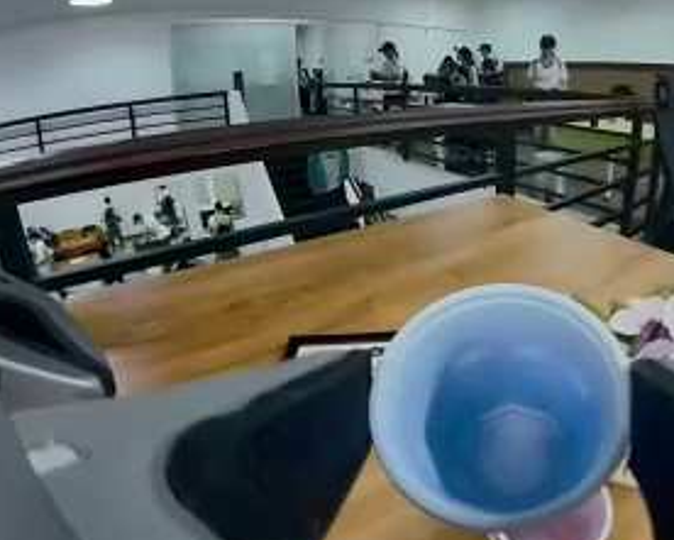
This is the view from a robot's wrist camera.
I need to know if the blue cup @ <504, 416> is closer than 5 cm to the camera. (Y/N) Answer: N
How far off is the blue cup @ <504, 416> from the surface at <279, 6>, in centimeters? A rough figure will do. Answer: about 612 cm
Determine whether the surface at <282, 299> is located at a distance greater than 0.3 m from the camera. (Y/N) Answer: Y
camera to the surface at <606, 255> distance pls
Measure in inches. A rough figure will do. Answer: about 22 in
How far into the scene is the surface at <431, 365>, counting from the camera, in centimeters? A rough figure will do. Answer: about 11 cm
